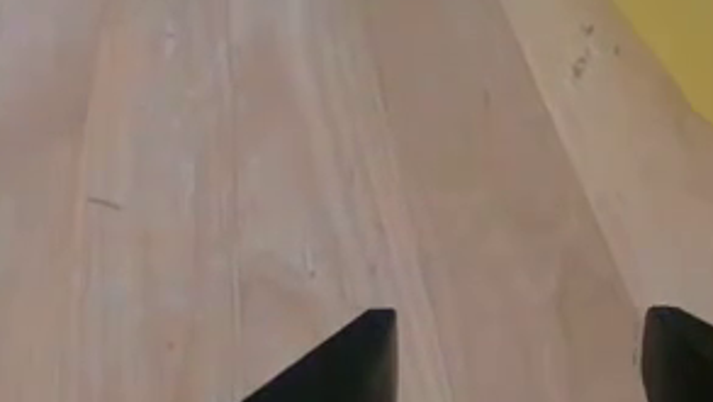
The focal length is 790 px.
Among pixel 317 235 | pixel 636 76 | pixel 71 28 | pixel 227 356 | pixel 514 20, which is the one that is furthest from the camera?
pixel 71 28

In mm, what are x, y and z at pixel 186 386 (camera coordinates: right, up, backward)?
(-40, -44, -191)

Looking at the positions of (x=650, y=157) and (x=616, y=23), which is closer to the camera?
(x=650, y=157)

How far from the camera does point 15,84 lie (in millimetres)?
280

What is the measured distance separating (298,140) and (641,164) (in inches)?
3.95

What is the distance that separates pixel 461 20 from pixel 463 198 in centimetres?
8.0

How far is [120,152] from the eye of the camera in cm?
24.8

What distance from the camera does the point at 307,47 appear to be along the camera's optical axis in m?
0.269

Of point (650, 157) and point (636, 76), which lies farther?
point (636, 76)

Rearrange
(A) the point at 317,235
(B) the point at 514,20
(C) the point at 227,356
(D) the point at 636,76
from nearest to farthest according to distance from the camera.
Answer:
1. (C) the point at 227,356
2. (A) the point at 317,235
3. (D) the point at 636,76
4. (B) the point at 514,20

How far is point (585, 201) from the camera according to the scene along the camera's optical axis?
0.208 metres

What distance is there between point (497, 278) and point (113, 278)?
10.1 cm

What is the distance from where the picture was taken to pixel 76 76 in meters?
0.277

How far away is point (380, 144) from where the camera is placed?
234 millimetres

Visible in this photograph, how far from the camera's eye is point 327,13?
0.280 meters

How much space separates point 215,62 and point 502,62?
0.315 ft

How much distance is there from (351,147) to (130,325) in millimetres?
79

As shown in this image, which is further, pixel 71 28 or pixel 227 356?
pixel 71 28

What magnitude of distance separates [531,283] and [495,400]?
3.3cm

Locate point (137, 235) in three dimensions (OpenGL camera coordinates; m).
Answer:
(-0.060, -0.009, -0.225)

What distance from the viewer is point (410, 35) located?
0.266m

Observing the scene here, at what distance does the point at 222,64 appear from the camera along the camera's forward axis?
0.269m

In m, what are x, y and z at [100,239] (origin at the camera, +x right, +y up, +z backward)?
(-0.070, -0.011, -0.226)
